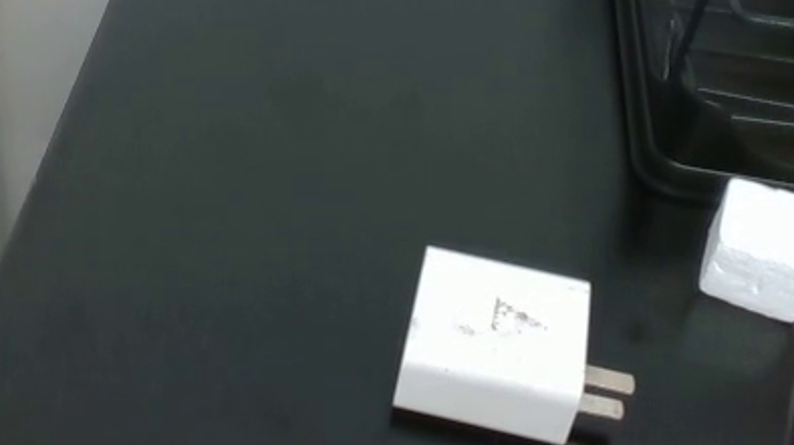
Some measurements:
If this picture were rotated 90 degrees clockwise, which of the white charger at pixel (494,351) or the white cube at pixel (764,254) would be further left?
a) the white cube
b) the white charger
b
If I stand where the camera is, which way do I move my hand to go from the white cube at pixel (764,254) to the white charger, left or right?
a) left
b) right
a
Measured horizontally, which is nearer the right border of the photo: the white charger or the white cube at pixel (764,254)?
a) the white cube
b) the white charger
a
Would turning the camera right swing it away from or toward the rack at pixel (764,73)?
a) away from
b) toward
b
